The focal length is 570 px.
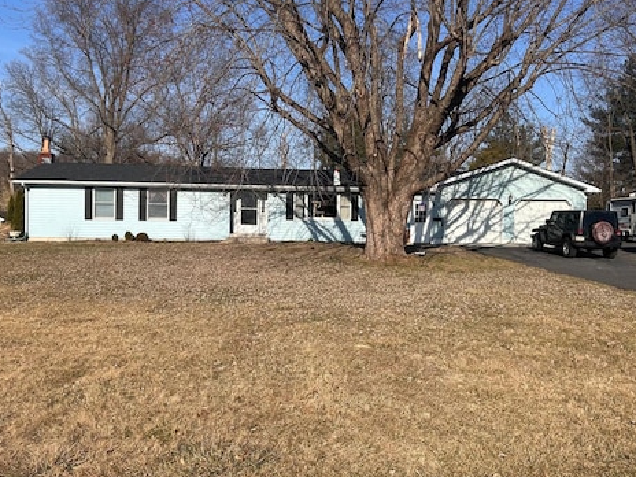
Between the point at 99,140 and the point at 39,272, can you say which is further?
the point at 99,140

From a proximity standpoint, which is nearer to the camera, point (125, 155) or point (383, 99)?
point (383, 99)

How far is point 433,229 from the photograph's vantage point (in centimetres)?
2496

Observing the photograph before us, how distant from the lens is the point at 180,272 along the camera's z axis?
12.4 metres

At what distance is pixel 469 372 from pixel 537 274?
30.1 feet

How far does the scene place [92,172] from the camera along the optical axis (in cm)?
2365

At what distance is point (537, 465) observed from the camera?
3.19 meters

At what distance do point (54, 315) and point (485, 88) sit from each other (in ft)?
34.7

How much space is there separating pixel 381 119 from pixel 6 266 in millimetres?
9466

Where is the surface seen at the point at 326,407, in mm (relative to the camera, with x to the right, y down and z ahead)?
(63, 1192, 3990)

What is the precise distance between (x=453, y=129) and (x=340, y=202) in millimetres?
10484

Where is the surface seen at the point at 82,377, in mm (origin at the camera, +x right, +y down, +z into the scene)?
(-1903, 1127, 4597)

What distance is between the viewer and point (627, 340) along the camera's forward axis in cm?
611

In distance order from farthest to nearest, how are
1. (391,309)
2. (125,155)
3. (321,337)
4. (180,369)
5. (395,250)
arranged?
(125,155)
(395,250)
(391,309)
(321,337)
(180,369)

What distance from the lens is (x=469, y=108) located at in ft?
44.5

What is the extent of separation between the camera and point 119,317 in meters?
7.05

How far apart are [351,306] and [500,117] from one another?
7016mm

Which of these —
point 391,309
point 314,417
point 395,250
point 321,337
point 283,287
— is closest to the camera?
point 314,417

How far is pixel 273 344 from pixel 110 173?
20075mm

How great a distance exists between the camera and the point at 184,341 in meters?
5.76

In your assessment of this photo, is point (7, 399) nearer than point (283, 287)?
Yes

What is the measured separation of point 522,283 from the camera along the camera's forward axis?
11246mm

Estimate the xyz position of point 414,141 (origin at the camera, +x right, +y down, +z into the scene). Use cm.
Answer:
(227, -227, 1339)
